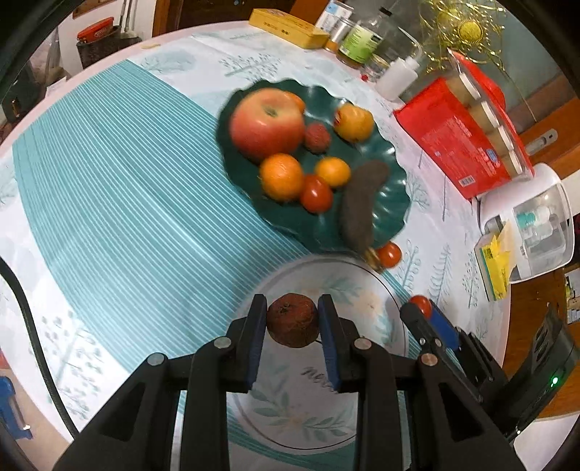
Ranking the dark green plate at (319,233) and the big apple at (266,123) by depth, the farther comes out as the dark green plate.
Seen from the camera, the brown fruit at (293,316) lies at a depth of 4.1 inches.
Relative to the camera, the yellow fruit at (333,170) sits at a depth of 8.0 inches.
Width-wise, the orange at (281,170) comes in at 1.4 inches.
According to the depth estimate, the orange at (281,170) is 6.6 inches from the camera.
